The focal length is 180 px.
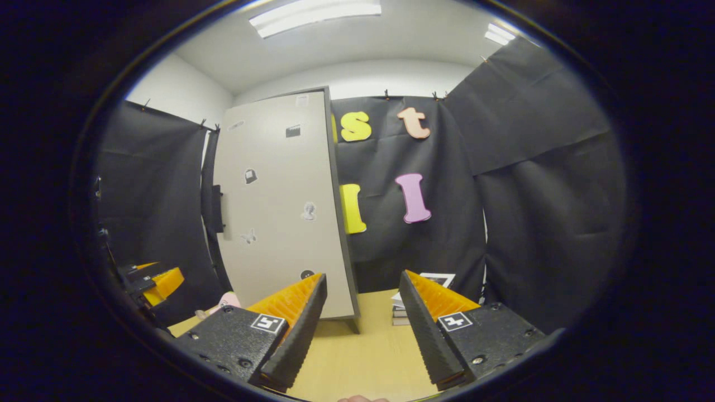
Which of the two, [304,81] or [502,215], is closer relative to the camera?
[502,215]

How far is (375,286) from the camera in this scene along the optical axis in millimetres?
1041

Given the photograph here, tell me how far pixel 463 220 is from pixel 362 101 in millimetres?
1105

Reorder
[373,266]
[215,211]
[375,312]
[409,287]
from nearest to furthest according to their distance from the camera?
[409,287] < [215,211] < [375,312] < [373,266]

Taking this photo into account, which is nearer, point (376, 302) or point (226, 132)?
point (226, 132)

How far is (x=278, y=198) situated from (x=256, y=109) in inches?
15.41

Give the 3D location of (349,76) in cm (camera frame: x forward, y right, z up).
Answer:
(118.6, -8.3, 127.7)

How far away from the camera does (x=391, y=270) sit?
1.052m

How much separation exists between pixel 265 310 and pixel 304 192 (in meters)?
0.393

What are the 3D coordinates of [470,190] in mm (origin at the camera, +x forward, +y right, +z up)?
(919, 668, 102)

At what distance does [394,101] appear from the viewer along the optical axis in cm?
105.0

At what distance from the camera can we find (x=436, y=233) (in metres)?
1.011

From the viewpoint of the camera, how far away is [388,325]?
0.553m

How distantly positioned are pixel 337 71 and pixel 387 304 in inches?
79.44

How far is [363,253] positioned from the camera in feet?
3.474

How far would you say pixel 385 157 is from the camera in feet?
3.484

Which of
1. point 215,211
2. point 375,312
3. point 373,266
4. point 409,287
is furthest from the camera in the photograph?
point 373,266

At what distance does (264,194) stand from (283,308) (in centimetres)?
43.5

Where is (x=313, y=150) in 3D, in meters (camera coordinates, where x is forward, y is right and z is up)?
(0.450, -0.123, 0.167)

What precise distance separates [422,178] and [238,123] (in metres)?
0.994

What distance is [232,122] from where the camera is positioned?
0.463 metres

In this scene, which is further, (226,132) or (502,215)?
(502,215)

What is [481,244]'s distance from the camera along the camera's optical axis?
35.68 inches
